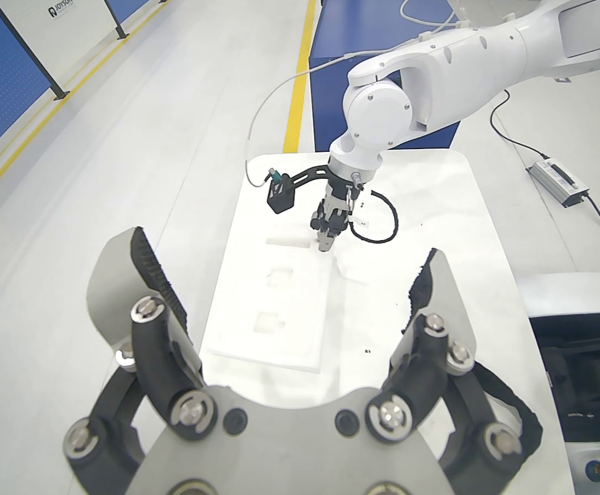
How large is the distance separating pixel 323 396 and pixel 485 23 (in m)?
3.574

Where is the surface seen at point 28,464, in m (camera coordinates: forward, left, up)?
(0.898, 1.071, -0.863)

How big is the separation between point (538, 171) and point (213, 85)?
2.446 metres

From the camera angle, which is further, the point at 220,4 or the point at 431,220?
the point at 220,4

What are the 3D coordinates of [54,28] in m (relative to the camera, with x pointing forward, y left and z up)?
(2.336, 2.581, 2.301)

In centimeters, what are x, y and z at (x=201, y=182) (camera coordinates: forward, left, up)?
(160.1, 61.3, 40.3)

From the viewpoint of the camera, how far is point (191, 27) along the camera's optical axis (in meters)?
3.066

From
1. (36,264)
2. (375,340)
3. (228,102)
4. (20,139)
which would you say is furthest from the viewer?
(20,139)

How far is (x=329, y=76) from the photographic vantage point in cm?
64.1

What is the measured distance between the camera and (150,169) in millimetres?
1718

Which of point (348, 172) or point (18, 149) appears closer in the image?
point (348, 172)

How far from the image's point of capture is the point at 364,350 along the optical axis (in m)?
0.467

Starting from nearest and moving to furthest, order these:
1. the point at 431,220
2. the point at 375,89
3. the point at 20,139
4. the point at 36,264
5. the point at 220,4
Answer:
the point at 375,89 < the point at 431,220 < the point at 36,264 < the point at 20,139 < the point at 220,4

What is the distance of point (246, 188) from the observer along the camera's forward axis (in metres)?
0.702

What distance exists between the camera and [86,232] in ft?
4.887

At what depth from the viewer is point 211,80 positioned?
226.2 cm

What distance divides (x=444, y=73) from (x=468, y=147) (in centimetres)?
161.6

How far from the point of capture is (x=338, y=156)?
367 millimetres

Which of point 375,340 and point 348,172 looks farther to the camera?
point 375,340

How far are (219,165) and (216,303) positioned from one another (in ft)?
4.520

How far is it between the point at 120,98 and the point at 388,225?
9.444ft

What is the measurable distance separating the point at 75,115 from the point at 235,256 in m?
2.902

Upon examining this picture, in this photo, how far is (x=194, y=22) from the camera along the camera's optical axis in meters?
3.150
